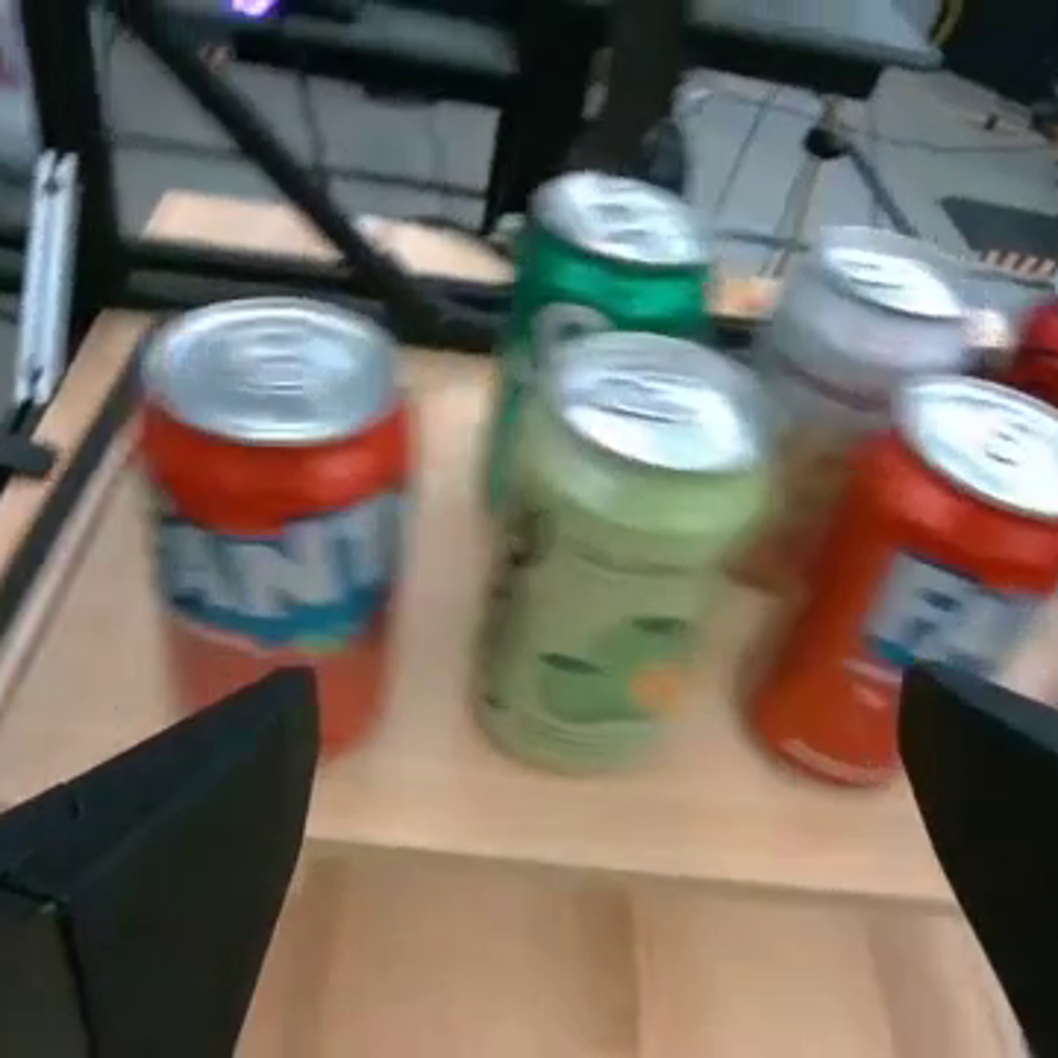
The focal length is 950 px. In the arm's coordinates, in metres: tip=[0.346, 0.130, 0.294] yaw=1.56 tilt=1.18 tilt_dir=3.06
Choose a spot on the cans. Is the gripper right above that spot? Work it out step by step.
Cans: pixel (624, 545)
Going straight down, the gripper lands: below the picture
Gap right in the picture ~ 0.022 m
Gap up in the picture ~ 0.094 m
Picture right, in the arm's axes = (cos(yaw), sin(yaw)) = (cos(1.56), sin(1.56)) = (0.011, 1.000)
Picture up, in the arm's axes = (-sin(yaw), cos(yaw)) = (-1.000, 0.011)
Move = gap right * picture right + gap up * picture up = 0.022 * (0.011, 1.000) + 0.094 * (-1.000, 0.011) = (-0.094, 0.023) m
Target = tip + move = (0.346, 0.130) + (-0.094, 0.023) = (0.252, 0.153) m
Length of the move = sqrt((-0.094)**2 + 0.023**2) = 0.097 m
Lined up (within 0.02 m)? 0.097 >= 0.02, so no
